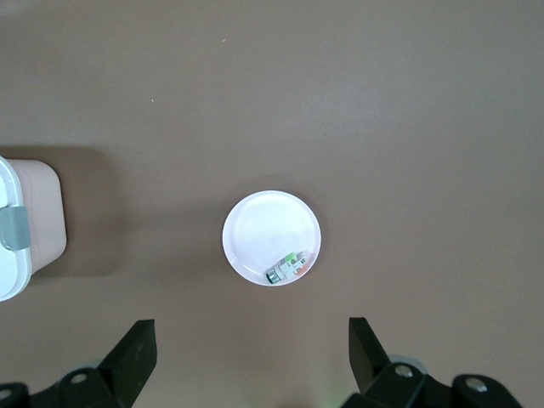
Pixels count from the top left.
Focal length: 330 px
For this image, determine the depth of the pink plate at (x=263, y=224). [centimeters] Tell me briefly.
Around 63 centimeters.
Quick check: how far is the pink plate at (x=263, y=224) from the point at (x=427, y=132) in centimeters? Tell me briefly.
Close to 34 centimeters.
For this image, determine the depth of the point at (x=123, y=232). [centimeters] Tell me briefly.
Around 64 centimeters.
